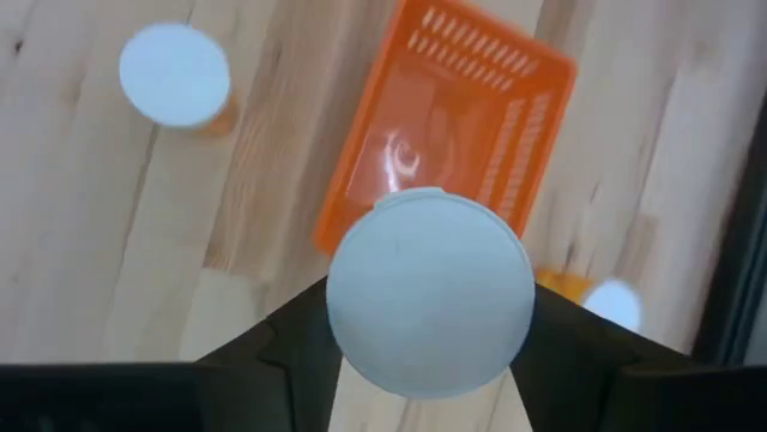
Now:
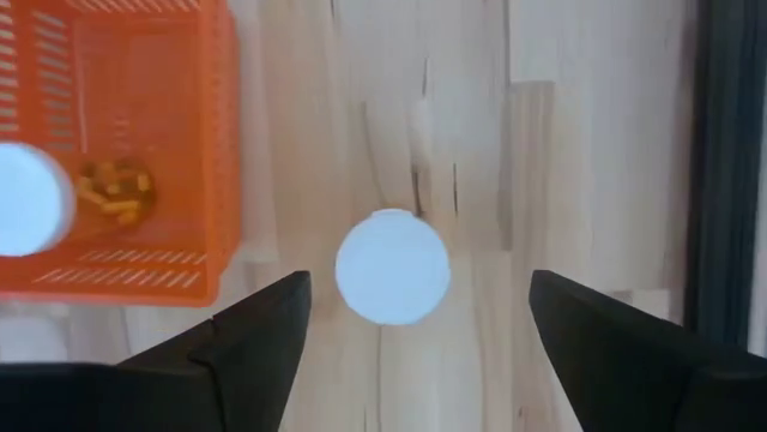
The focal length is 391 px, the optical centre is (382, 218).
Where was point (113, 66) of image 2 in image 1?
[402, 96]
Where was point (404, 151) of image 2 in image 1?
[569, 232]
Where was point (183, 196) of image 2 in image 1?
hidden
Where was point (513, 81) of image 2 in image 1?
[640, 212]
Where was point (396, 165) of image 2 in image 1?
[561, 240]
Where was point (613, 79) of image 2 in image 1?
[686, 229]
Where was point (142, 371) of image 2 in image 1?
on the gripper
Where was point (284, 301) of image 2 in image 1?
on the gripper
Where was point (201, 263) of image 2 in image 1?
hidden
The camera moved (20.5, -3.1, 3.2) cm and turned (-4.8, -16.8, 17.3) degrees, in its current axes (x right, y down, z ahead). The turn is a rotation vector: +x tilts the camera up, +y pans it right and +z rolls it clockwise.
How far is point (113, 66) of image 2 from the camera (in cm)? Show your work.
In image 1: (402, 96)
Lens distortion: small
Corrected for the turn = (402, 96) rotated by (4.8, 16.8, -17.3) degrees = (476, 34)
Parallax in x = 476 − 113 = 363 px
Pixels from centre = 476 − 382 = 94 px
Depth = (focal length × move right − pixels from centre × move ahead) / parallax = (391 × 20.5 − 94 × 3.2) / 363 = (8015.5 − 300.8) / 363 = 7714.7 / 363 = 21.3 cm
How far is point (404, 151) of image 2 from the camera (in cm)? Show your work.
In image 1: (569, 232)
Lens distortion: small
Corrected for the turn = (569, 232) rotated by (4.8, 16.8, -17.3) degrees = (728, 110)
Parallax in x = 728 − 404 = 324 px
Pixels from centre = 728 − 382 = 346 px
Depth = (focal length × move right − pixels from centre × move ahead) / parallax = (391 × 20.5 − 346 × 3.2) / 324 = (8015.5 − 1107.2) / 324 = 6908.3 / 324 = 21.3 cm
